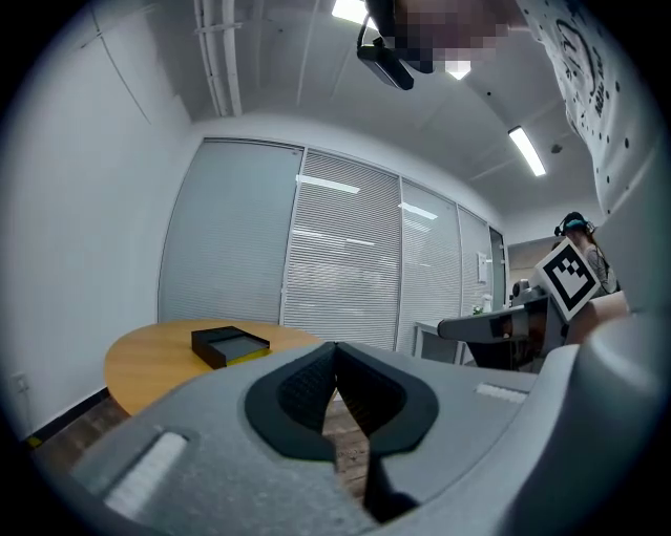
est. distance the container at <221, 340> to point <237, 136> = 5.9 feet
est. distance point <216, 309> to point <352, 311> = 3.7 feet
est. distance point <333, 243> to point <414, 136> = 7.7 feet
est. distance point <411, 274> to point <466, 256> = 4.3 feet
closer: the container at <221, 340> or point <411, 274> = The container at <221, 340>
